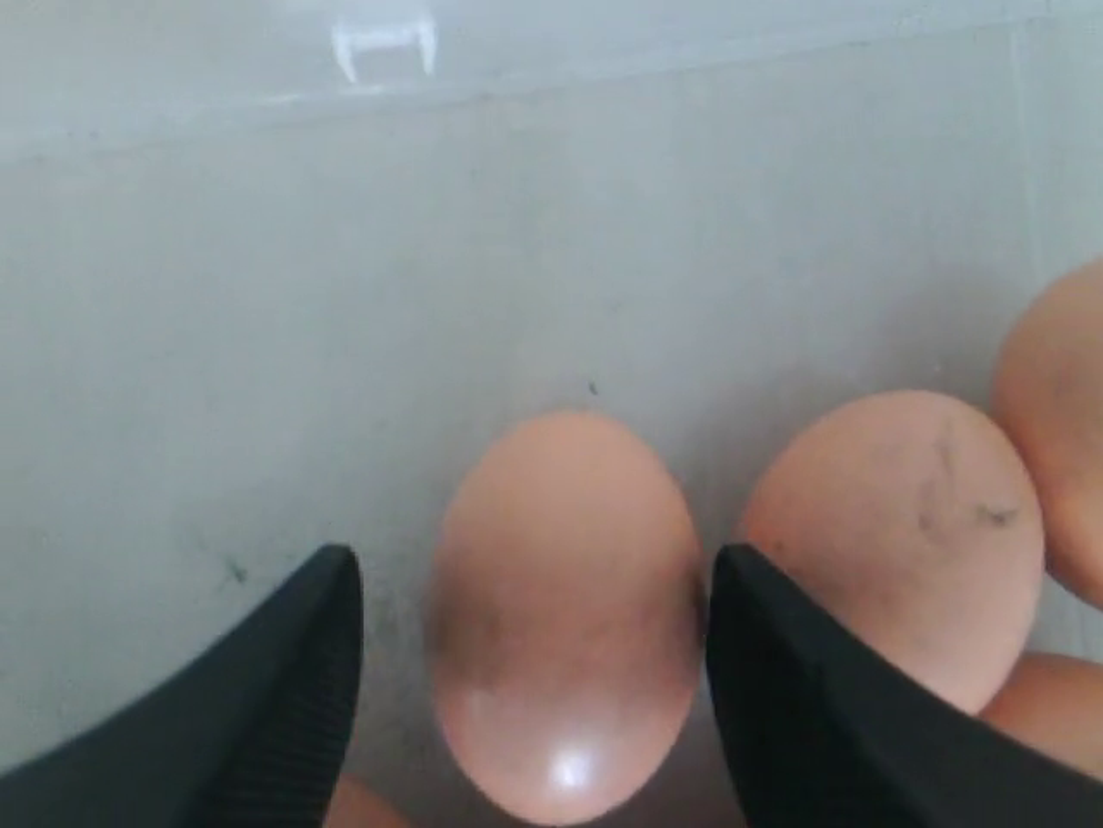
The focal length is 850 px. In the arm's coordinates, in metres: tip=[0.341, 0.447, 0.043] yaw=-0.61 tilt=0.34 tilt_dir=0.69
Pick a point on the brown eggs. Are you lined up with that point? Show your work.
Brown eggs: pixel (567, 604)
Going straight down, the gripper lands at: (545, 605)
Offset right in the image: about 0.003 m
Offset up in the image: about 0.003 m
Image right, in the arm's axes = (cos(yaw), sin(yaw)) = (cos(-0.61), sin(-0.61)) = (0.820, -0.573)
Image up, in the arm's axes = (-sin(yaw), cos(yaw)) = (0.573, 0.820)
Move = offset right * image right + offset up * image up = 0.003 * (0.820, -0.573) + 0.003 * (0.573, 0.820) = (0.004, 0.001) m
Target = tip + move = (0.341, 0.447) + (0.004, 0.001) = (0.345, 0.448) m
Length of the move = sqrt(0.004^2 + 0.001^2) = 0.004 m
Lined up (within 0.02 m)? 0.004 < 0.02, so yes
